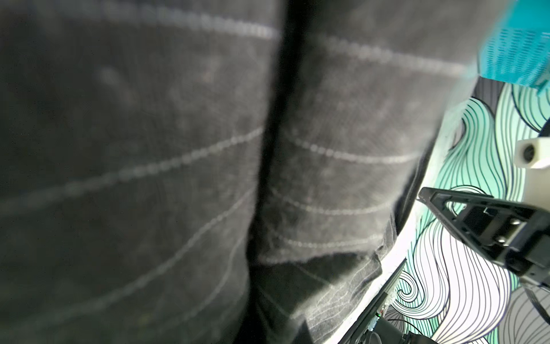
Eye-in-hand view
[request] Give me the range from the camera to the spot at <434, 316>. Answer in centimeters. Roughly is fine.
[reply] 63 cm
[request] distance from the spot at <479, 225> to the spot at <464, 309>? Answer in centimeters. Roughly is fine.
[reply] 59 cm
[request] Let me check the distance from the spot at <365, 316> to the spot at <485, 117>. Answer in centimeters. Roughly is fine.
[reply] 58 cm
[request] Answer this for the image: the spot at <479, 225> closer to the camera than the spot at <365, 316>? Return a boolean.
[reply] True
